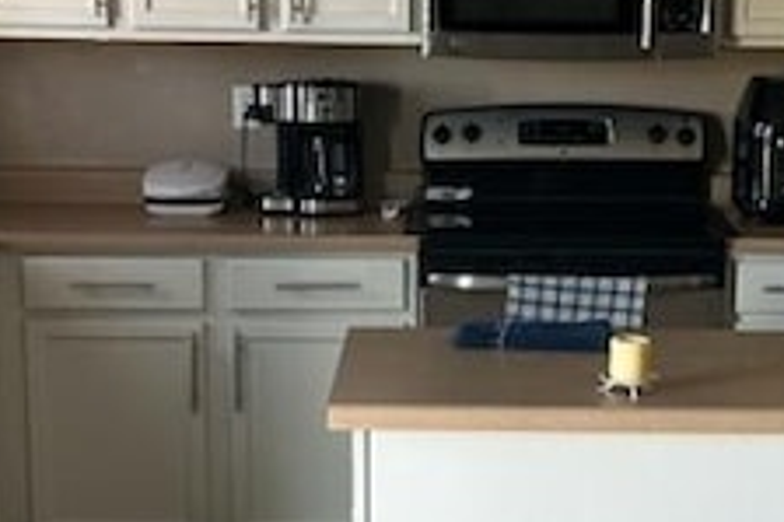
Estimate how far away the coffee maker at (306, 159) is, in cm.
530.5
